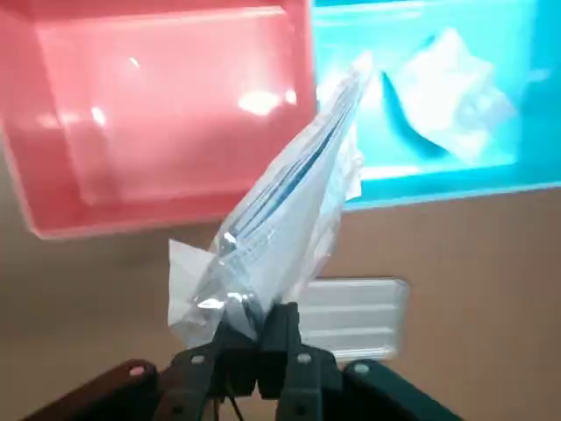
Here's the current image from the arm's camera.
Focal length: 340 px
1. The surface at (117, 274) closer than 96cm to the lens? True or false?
True
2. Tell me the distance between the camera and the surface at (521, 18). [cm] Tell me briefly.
43.1cm.
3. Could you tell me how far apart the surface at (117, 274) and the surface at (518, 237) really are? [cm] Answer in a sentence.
I get 63.5cm.
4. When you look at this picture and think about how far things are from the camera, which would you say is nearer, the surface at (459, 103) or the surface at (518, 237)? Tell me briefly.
the surface at (459, 103)
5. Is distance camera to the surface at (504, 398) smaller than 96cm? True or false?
True
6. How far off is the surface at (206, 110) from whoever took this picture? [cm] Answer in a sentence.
It's about 43.4cm away.
